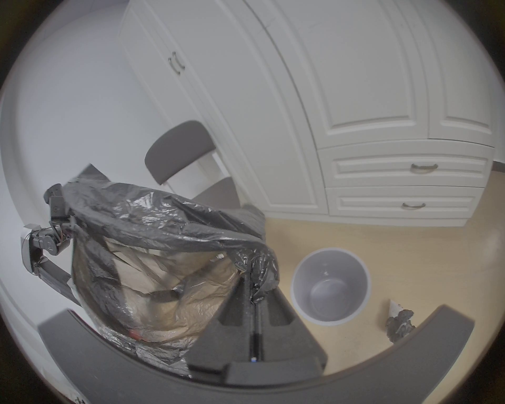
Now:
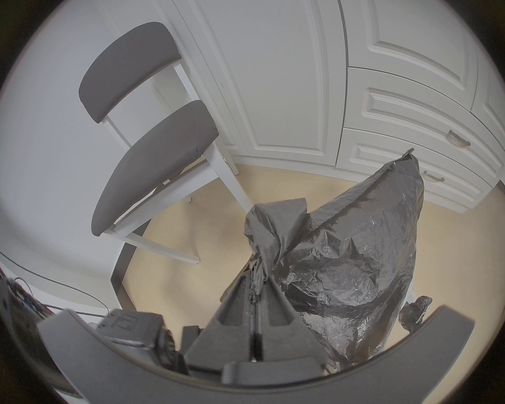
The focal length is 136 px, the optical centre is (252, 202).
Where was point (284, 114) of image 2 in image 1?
[284, 183]
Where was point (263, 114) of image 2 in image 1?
[272, 184]
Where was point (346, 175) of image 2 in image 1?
[340, 220]
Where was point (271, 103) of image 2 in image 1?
[275, 177]
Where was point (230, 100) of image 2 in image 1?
[249, 175]
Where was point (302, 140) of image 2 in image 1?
[300, 199]
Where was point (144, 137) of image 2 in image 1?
[195, 200]
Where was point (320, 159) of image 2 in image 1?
[316, 210]
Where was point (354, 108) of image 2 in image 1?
[328, 174]
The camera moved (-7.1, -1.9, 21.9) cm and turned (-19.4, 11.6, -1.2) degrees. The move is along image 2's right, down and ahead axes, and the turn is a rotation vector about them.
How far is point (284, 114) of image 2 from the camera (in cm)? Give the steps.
Same point in image 1: (284, 183)
Lens distortion: too large to triangulate
Depth ≈ 39.7 cm
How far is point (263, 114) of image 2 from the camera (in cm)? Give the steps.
Same point in image 1: (272, 184)
Lens distortion: too large to triangulate
Depth ≈ 43.1 cm
